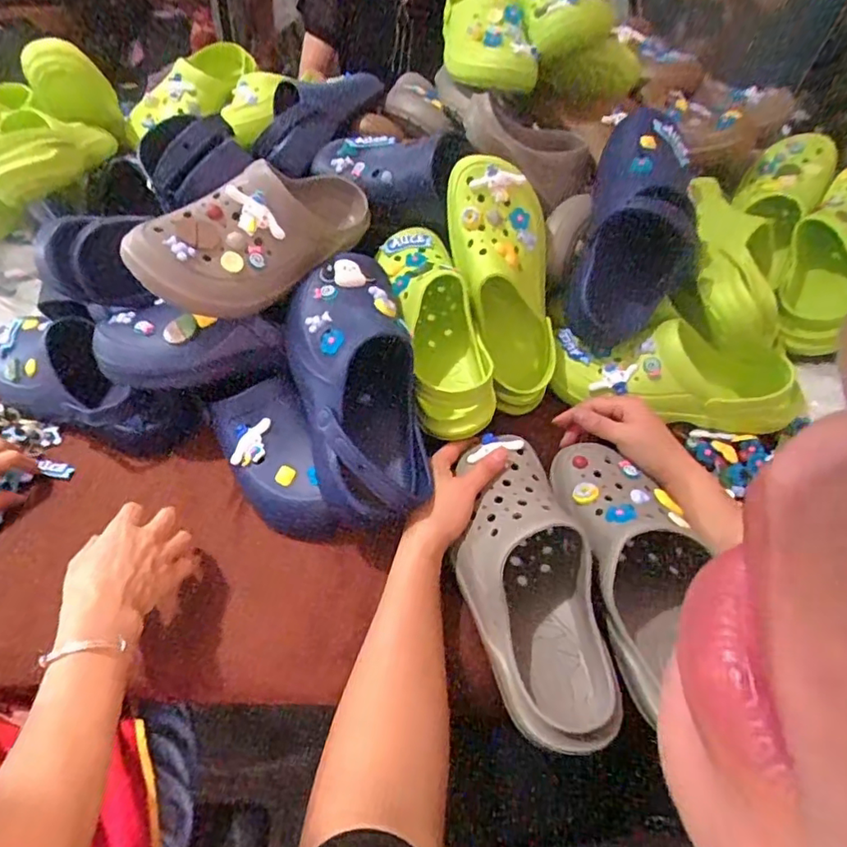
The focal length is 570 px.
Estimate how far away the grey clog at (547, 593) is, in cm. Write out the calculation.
Opposite edges: (494, 438), (612, 741)
Actual size ≈ 28.4 cm
Apparent size = √((612 − 494)² + (741 − 438)²) = 325 px
Distance = focal length × actual size / apparent size = 570 × 28.4 / 325 = 49.8 cm
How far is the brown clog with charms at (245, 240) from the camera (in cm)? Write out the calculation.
Opposite edges: (151, 294), (354, 183)
Actual size ≈ 24.4 cm
Apparent size = √((354 − 151)² + (294 − 183)²) = 231 px
Distance = focal length × actual size / apparent size = 570 × 24.4 / 231 = 60.2 cm
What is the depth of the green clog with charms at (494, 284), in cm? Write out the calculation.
Opposite edges: (491, 156), (512, 416)
Actual size ≈ 30.1 cm
Apparent size = √((512 − 491)² + (416 − 156)²) = 261 px
Distance = focal length × actual size / apparent size = 570 × 30.1 / 261 = 65.7 cm
